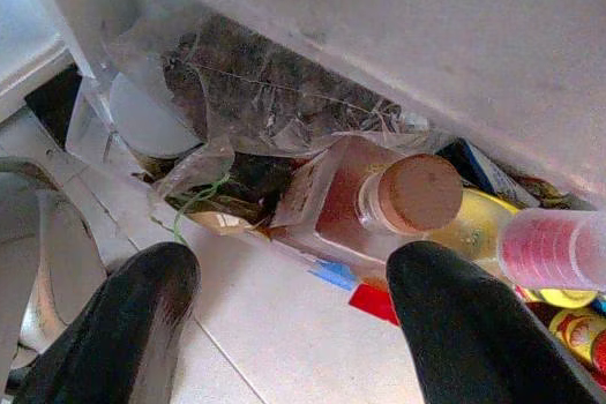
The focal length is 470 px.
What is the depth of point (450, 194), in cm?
19.1
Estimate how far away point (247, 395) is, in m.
0.615
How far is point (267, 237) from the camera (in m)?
0.367
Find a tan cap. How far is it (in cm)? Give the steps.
Pixel: (420, 189)
Edges: (380, 202), (461, 183)
Size in the image = sqrt((461 - 380)**2 + (202 - 183)**2) = 83 px
True size ~ 3.4 cm
Distance = focal length * true size / size in the image = 470 * 3.4 / 83 = 19.3 cm
